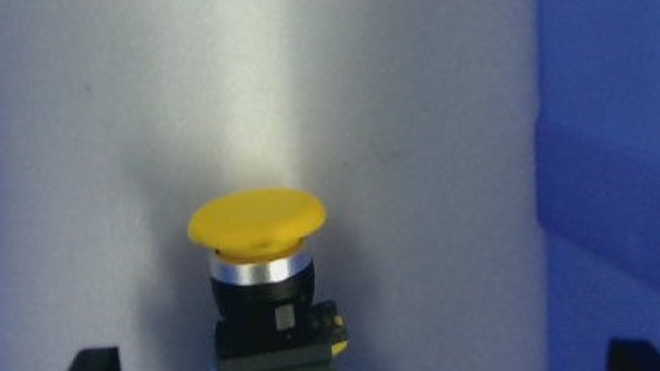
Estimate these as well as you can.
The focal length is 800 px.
Operator: Roughly how long would you say the yellow button is? Reply in plain English.
Robot: Probably 0.038 meters.
